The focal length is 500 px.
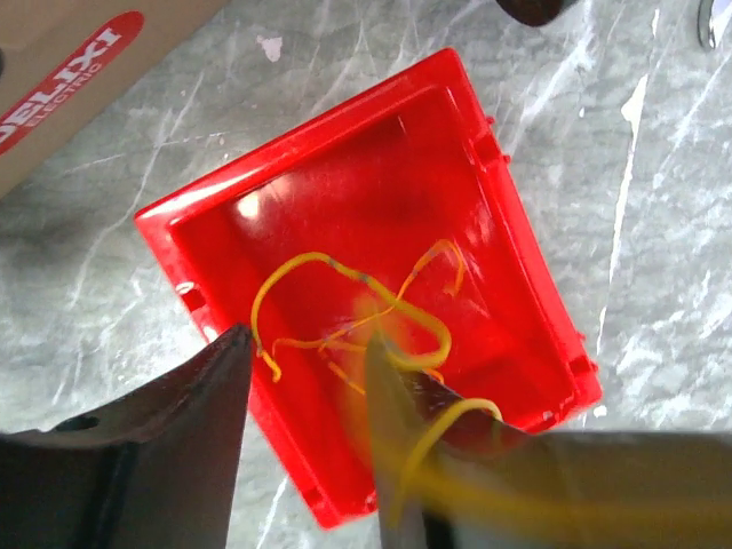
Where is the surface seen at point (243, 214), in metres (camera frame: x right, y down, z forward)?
(-0.059, -0.029, 0.234)

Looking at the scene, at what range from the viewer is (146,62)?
202mm

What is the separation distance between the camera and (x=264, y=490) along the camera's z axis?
0.897 feet

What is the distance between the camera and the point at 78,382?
248 millimetres

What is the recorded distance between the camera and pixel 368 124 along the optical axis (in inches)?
6.53

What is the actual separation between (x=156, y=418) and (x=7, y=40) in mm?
64

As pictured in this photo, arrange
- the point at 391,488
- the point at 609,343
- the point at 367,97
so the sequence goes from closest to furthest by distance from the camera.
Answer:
1. the point at 391,488
2. the point at 367,97
3. the point at 609,343

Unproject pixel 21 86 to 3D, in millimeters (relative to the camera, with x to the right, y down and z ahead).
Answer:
(-102, -56, 138)

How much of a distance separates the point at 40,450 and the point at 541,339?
19.0 centimetres

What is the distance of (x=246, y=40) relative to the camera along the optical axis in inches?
8.77

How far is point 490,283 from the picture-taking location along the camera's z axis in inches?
9.78

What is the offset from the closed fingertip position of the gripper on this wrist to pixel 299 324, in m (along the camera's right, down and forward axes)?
(-0.017, 0.007, 0.102)

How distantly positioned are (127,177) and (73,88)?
0.066 metres

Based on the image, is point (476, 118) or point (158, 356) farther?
point (158, 356)

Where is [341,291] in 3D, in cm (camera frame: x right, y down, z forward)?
(-1.3, 0.8, 25.0)

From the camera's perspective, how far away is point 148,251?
238 mm

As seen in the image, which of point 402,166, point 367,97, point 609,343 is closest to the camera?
point 367,97

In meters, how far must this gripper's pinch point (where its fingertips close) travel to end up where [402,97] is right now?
0.082

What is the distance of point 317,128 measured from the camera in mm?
160

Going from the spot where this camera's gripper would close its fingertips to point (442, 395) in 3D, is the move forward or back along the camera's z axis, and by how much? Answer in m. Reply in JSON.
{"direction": "back", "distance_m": 0.054}

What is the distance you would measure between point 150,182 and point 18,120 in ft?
0.247

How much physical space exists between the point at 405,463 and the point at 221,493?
0.054 meters

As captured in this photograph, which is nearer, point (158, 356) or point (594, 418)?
point (158, 356)

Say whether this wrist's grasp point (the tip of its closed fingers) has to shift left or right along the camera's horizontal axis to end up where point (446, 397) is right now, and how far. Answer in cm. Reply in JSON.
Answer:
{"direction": "right", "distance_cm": 3.2}

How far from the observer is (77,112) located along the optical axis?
0.191 m

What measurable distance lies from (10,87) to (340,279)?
0.155m
